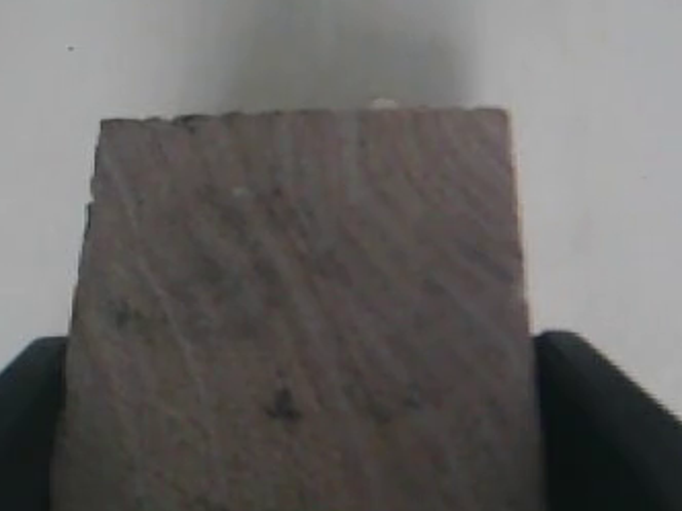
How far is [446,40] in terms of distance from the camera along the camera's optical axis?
362 millimetres

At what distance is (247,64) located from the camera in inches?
13.84

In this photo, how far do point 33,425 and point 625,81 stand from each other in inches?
12.00

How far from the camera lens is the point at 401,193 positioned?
0.381 feet

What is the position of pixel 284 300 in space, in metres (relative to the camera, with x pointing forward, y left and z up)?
(0.111, 0.006, -0.005)

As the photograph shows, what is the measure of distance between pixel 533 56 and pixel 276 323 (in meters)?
0.28

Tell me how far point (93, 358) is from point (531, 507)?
0.05m

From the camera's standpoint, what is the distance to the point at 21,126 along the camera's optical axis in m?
0.34

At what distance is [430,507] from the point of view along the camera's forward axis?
0.341 feet

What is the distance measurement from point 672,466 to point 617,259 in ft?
0.83

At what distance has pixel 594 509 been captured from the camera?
95 mm

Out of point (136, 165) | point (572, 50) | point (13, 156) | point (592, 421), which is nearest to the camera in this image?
point (592, 421)

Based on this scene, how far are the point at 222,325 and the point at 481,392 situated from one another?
0.091ft

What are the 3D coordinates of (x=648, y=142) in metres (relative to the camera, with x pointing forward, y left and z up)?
(0.353, -0.105, 0.039)

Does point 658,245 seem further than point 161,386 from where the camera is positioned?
Yes

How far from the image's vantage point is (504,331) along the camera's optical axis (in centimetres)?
11.1

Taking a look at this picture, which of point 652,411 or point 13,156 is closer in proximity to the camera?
point 652,411

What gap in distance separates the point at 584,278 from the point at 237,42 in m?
0.14

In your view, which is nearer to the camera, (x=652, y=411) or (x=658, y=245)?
(x=652, y=411)

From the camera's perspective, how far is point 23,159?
33.2cm

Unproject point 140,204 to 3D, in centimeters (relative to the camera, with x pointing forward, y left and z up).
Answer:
(11.5, 2.3, 0.6)

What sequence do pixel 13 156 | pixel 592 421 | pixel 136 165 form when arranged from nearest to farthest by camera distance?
pixel 592 421, pixel 136 165, pixel 13 156

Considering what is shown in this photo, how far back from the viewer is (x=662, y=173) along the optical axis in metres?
0.35
